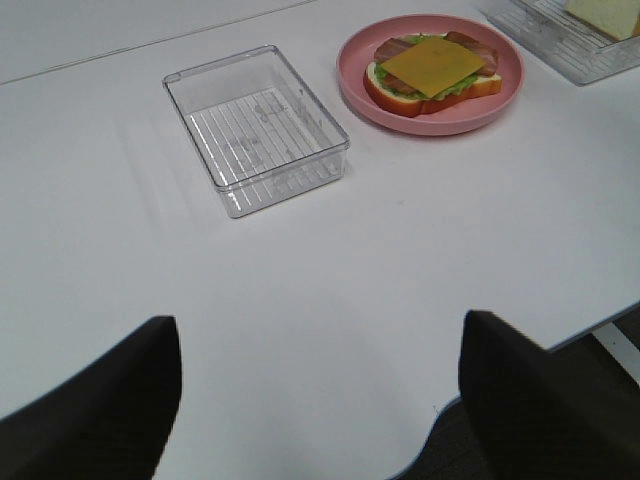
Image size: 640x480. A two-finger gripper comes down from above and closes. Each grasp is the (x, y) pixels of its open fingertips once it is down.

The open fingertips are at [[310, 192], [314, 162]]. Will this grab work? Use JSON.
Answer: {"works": false, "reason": "off_balance"}

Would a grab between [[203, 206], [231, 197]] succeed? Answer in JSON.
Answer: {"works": false, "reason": "off_balance"}

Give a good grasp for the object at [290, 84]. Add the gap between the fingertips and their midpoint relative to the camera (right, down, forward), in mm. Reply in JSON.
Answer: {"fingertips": [[286, 120], [313, 84]], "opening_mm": 68, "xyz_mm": [-20, -128, 545]}

